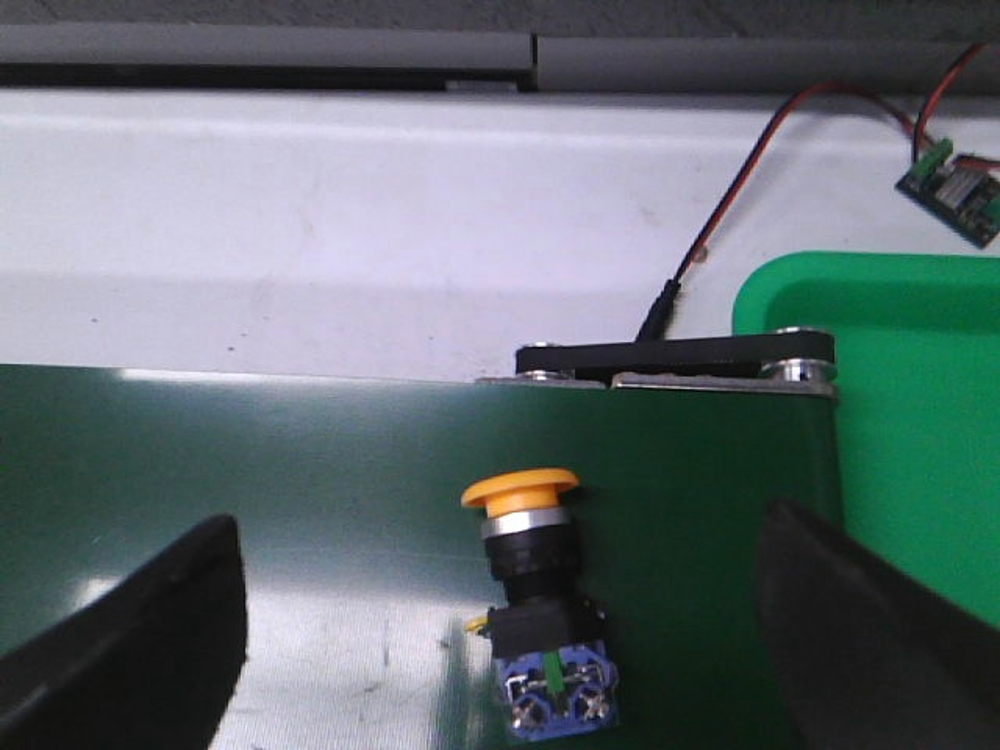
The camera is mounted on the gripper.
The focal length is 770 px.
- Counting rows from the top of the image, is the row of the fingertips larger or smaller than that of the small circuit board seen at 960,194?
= larger
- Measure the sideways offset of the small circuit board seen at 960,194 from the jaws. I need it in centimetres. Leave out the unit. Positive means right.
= 21
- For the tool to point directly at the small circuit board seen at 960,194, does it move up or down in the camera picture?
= up
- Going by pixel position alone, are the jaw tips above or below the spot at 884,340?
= below
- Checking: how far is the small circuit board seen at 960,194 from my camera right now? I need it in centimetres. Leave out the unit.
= 36
